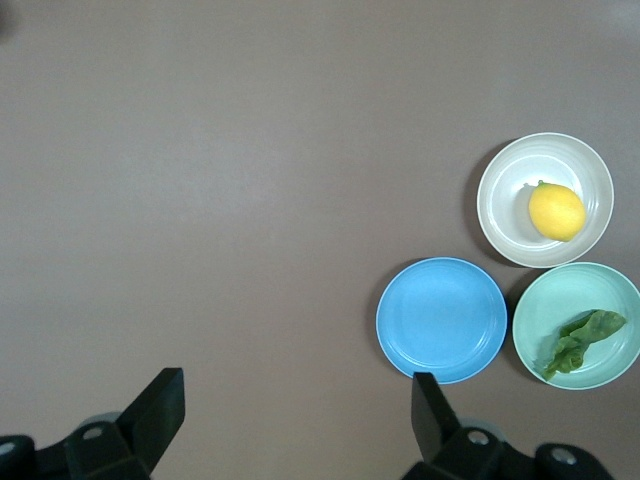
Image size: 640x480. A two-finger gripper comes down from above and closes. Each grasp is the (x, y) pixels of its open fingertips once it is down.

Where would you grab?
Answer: [[551, 244], [555, 181]]

